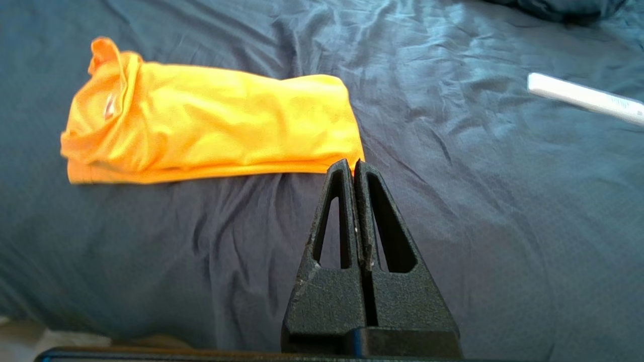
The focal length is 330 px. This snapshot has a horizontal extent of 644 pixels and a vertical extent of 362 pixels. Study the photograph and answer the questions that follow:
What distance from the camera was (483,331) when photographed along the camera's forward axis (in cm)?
28.4

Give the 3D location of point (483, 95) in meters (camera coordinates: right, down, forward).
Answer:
(0.243, -0.131, 0.494)

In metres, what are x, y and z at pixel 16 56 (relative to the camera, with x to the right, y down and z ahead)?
(-0.400, -0.161, 0.417)

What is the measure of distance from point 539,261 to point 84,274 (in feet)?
1.474

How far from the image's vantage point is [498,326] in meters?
0.284

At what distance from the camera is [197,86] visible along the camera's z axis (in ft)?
1.128

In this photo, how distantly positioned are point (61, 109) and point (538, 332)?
543mm

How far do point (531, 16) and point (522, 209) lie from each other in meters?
0.711

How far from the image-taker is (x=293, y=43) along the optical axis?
52.2cm

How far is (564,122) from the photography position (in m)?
0.465

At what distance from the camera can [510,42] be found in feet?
2.204

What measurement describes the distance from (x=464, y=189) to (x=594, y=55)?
54.9 cm

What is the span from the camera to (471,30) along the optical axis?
699 millimetres

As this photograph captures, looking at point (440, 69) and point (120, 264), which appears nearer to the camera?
point (120, 264)

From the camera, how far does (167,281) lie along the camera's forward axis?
310 mm

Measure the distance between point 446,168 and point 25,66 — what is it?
0.535 meters

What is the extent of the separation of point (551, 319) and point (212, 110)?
1.226ft

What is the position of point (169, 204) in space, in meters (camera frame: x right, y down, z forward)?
(-0.153, 0.023, 0.317)

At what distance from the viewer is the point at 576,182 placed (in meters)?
0.381

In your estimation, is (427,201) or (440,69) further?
(440,69)

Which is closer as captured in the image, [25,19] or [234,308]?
[234,308]
